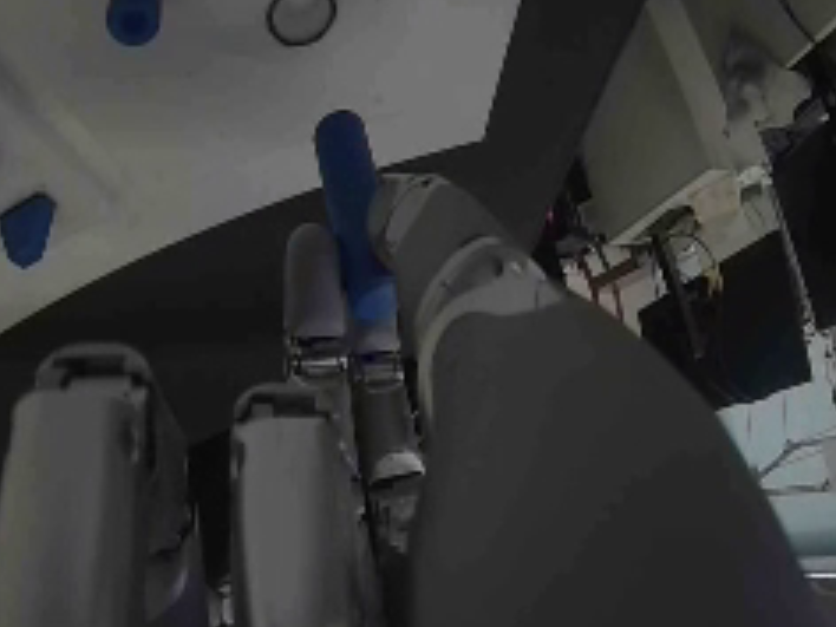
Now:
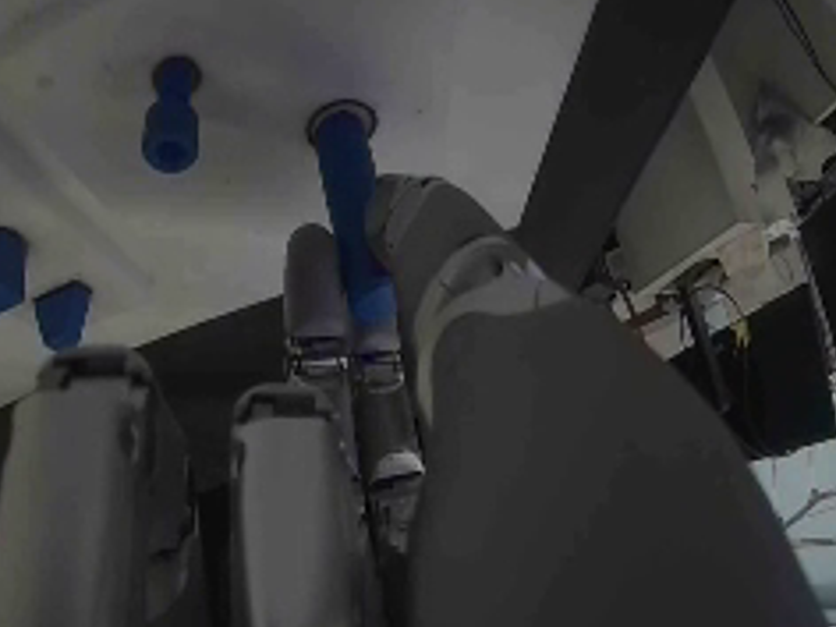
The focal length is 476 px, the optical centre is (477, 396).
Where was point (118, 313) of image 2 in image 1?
[83, 230]
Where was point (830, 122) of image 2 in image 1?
[801, 66]
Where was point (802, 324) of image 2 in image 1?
[775, 271]
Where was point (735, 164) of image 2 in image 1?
[706, 111]
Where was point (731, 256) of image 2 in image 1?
[703, 204]
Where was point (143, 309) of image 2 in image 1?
[108, 227]
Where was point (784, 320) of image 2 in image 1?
[757, 267]
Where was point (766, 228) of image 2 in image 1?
[738, 175]
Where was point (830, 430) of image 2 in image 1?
[804, 375]
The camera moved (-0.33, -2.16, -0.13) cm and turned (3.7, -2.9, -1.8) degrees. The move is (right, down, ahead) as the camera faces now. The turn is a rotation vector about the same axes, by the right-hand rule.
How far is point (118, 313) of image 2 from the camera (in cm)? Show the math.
In image 1: (83, 230)
Lens distortion: too large to triangulate
Depth by eye ≈ 16.7 cm
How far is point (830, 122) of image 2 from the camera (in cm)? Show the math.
In image 1: (801, 66)
Lens distortion: too large to triangulate
Depth by eye ≈ 73.8 cm
